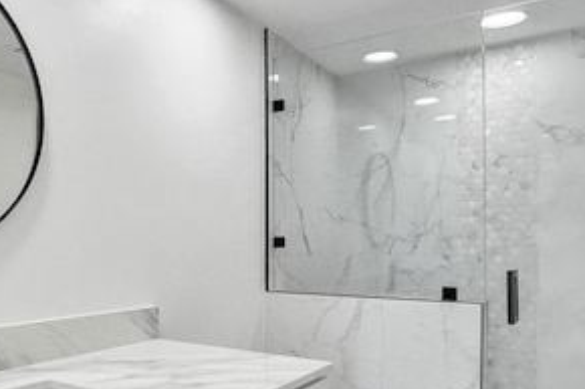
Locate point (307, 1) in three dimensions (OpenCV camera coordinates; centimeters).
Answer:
(3, -74, 241)

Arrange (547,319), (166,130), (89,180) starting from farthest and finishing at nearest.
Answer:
(547,319) → (166,130) → (89,180)

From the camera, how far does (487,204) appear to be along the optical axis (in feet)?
8.00

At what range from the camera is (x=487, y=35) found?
99.0 inches

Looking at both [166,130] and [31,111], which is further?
[166,130]

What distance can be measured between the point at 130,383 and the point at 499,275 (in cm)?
163

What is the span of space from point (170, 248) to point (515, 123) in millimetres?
1416

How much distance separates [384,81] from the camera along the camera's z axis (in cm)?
266

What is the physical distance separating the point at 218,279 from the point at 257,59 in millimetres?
979

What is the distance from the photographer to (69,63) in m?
1.54

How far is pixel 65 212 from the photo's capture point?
4.84 feet

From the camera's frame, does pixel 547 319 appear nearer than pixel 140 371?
No

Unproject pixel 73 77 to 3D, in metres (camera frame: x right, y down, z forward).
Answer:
(-0.61, -0.32, 1.54)

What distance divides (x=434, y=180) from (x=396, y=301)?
539 mm

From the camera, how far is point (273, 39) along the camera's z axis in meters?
2.67

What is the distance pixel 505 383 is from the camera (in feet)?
7.87

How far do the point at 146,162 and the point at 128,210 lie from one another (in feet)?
0.59

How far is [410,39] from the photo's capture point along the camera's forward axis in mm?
2613

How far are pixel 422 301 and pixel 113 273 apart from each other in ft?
3.94

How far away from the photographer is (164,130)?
191 cm

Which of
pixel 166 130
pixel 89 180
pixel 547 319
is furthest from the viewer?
pixel 547 319

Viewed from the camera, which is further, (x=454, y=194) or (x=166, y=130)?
(x=454, y=194)

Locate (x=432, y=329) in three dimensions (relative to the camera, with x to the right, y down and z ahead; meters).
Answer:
(0.49, 0.50, 2.23)
